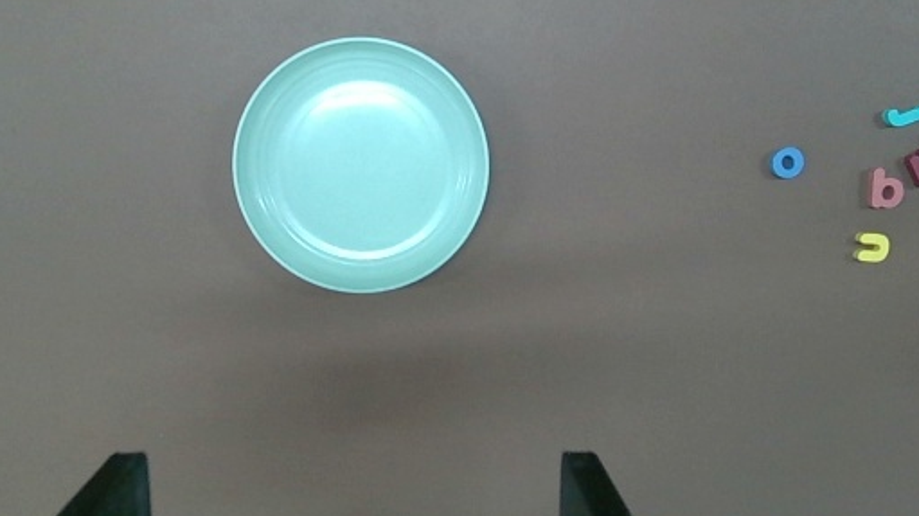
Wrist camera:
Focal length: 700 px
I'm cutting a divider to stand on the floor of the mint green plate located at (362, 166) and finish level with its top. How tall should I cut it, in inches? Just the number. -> 0.7
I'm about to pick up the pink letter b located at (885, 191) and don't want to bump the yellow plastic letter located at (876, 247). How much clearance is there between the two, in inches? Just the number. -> 0.8
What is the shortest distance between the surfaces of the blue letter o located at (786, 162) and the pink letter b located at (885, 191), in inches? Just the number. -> 2.1
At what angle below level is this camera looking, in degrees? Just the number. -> 78
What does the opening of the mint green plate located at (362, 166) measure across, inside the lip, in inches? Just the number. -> 7.3
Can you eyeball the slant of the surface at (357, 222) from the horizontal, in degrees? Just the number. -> 2
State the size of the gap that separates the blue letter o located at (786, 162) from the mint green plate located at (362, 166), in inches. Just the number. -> 9.1
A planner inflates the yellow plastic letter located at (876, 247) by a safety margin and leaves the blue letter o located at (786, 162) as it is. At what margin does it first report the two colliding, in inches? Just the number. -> 2.9
